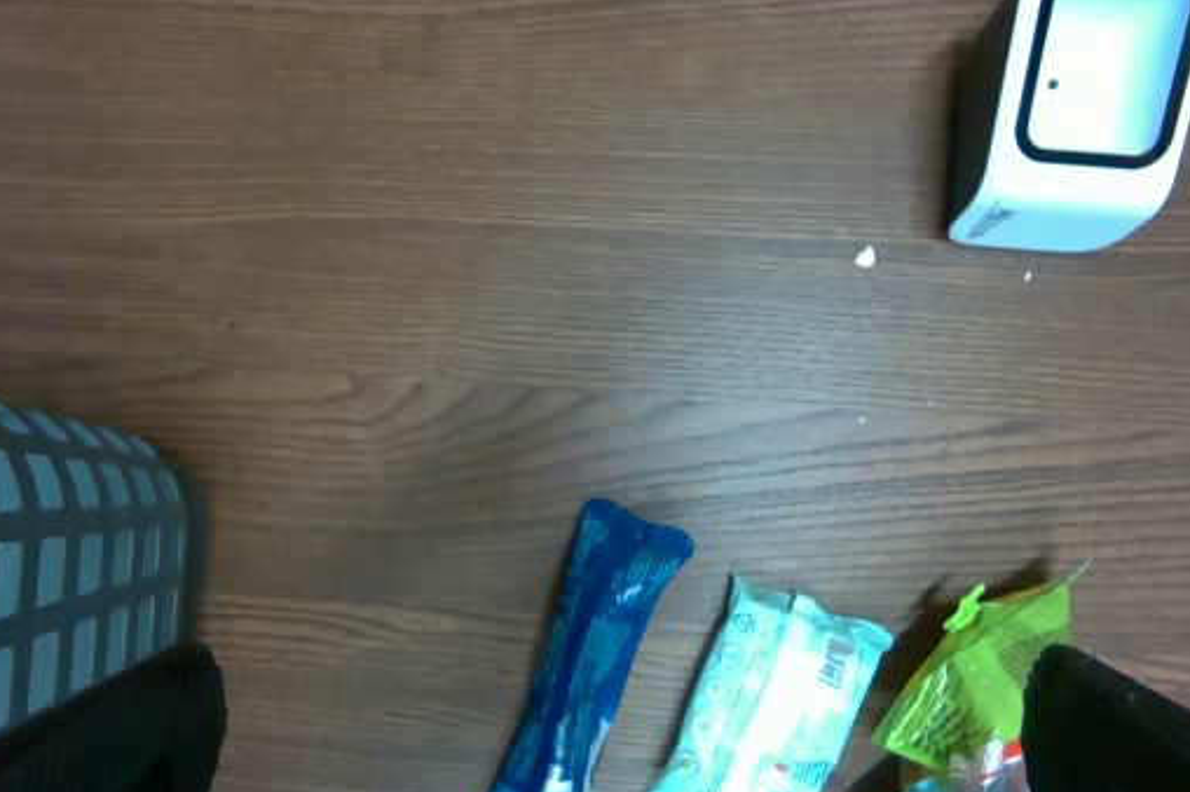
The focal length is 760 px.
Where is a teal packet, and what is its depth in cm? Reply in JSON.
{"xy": [792, 659], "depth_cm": 37.3}
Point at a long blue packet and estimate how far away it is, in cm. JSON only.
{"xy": [633, 554], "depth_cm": 37.7}
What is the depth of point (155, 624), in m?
0.345
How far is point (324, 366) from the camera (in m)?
0.419
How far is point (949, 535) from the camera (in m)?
0.407
